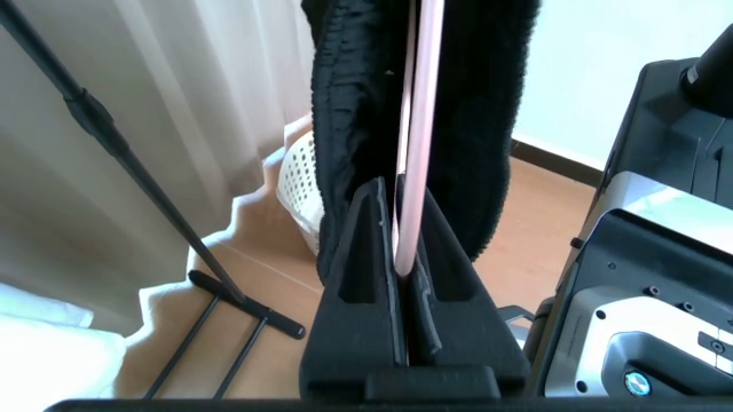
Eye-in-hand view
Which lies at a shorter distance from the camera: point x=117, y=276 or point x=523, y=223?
point x=117, y=276
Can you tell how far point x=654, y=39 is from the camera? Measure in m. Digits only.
0.99
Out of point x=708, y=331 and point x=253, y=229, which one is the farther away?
point x=253, y=229
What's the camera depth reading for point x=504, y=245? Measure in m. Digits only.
1.29
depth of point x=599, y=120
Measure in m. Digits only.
1.25
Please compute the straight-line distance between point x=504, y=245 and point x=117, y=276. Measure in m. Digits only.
1.16
